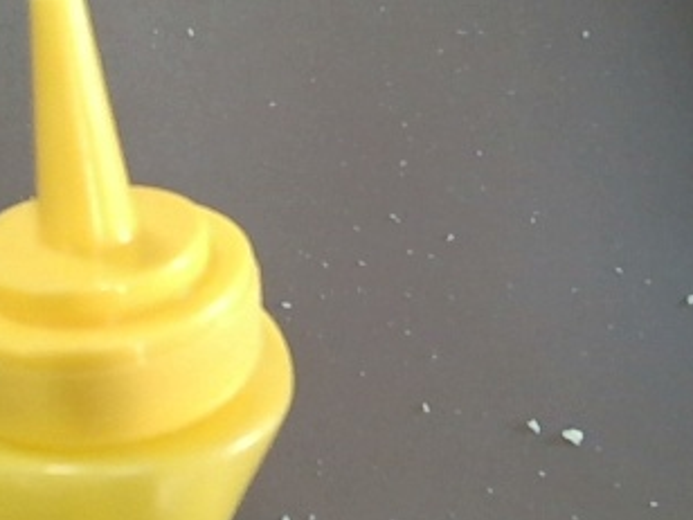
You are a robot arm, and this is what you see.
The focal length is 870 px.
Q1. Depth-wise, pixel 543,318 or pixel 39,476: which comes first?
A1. Pixel 39,476

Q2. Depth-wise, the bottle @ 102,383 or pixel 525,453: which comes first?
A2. The bottle @ 102,383

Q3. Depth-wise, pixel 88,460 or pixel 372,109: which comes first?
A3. Pixel 88,460

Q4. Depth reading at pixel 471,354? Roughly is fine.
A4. Roughly 36 cm

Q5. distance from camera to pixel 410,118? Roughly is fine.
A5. Roughly 35 cm

